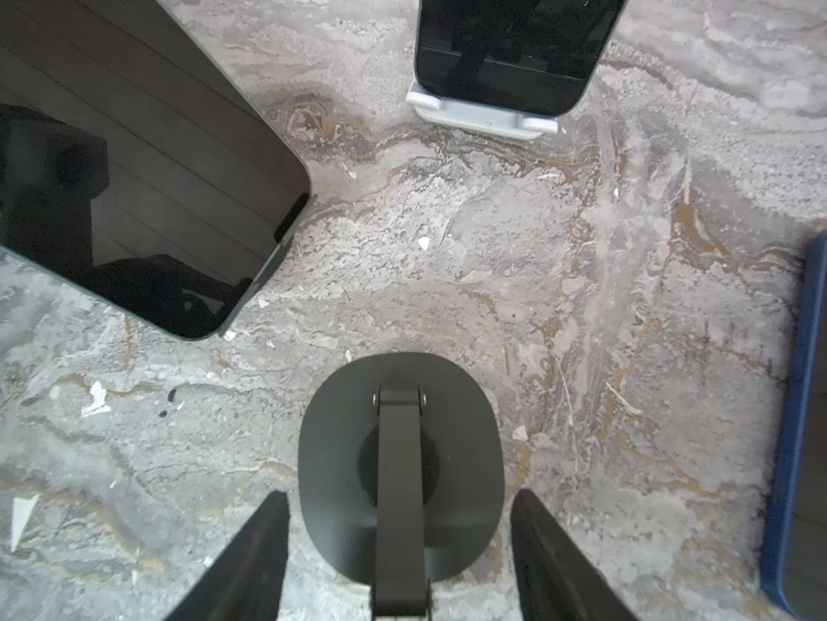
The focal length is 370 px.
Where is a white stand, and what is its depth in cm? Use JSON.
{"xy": [484, 119], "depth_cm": 16.6}
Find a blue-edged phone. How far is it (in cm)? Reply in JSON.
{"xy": [826, 518], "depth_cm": 13.7}
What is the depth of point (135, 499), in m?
0.149
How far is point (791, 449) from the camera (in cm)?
14.2
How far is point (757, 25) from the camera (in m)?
0.187
